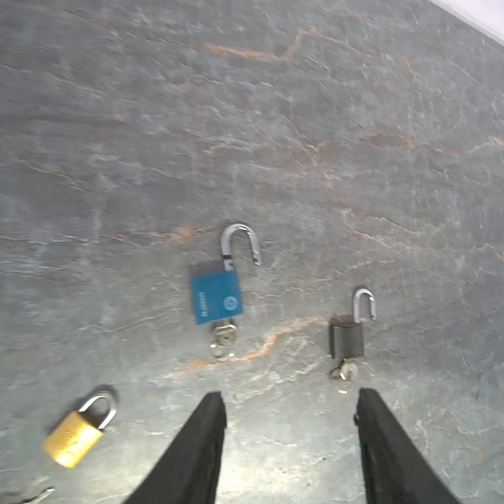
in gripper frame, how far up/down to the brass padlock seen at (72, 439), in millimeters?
The up/down move of the end effector in its own frame that lines it up with the brass padlock seen at (72, 439) is 99 millimeters down.
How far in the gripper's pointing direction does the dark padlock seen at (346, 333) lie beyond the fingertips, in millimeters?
Approximately 141 millimeters.
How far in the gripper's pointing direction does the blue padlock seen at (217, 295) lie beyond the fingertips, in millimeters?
Approximately 123 millimeters.
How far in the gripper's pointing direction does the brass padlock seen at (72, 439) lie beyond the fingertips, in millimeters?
Approximately 53 millimeters.
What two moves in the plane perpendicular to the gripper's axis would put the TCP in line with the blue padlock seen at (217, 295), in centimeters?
The in-plane displacement from the gripper axis to the blue padlock seen at (217, 295) amounts to 5.1 centimeters left and 4.3 centimeters down.
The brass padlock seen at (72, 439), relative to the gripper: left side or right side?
Left, as far as I can tell.
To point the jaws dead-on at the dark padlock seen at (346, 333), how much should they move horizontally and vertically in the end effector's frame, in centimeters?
To line the gripper up with the dark padlock seen at (346, 333) in its own frame, it should move 5.9 centimeters right and 9.7 centimeters down.
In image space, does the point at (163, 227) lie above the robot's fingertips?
Yes.
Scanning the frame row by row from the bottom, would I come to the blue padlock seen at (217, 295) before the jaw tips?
No.
